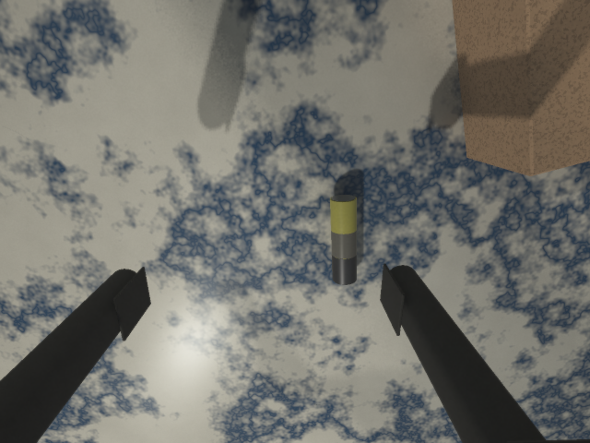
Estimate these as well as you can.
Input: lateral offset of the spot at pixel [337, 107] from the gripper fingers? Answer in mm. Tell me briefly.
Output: About 35 mm to the right, I think.
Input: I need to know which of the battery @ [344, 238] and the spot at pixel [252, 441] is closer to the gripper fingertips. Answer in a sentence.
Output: Pretty sure it's the battery @ [344, 238].
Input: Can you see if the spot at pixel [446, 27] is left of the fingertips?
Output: no
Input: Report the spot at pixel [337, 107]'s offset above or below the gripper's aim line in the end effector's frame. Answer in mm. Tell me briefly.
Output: Estimate: 68 mm up.
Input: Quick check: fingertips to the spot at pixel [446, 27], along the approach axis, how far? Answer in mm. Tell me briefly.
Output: Around 59 mm forward.
